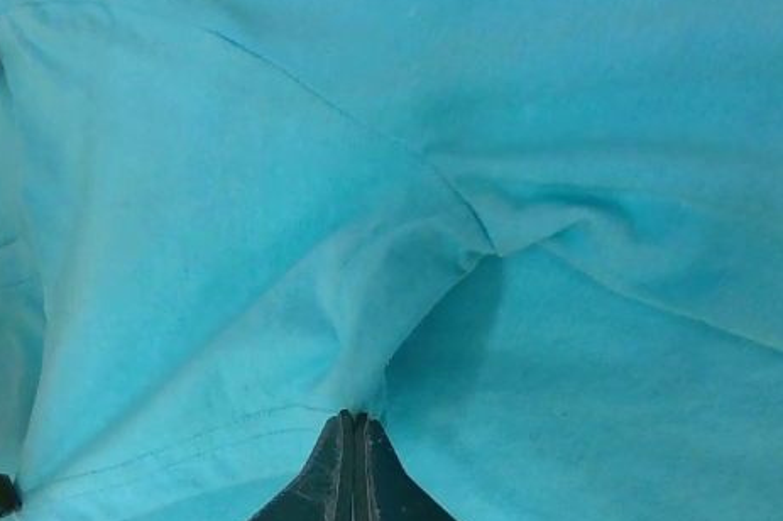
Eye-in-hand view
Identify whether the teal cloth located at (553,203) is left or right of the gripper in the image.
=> right
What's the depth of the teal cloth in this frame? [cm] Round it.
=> 15
